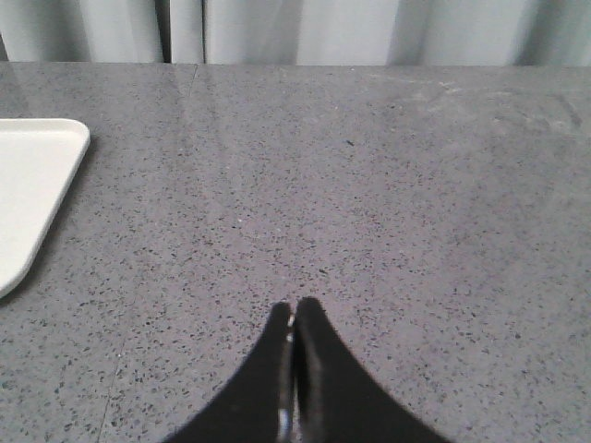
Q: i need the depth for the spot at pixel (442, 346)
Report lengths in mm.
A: The depth is 274 mm.
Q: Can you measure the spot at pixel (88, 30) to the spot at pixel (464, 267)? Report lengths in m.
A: 0.518 m or so.
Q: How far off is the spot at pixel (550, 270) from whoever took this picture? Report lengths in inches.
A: The spot at pixel (550, 270) sits about 12.8 in away.
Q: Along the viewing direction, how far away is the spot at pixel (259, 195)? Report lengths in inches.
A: Its depth is about 14.9 in.
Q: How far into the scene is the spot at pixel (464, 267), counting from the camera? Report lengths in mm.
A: 323 mm, roughly.
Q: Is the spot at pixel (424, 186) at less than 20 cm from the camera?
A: no
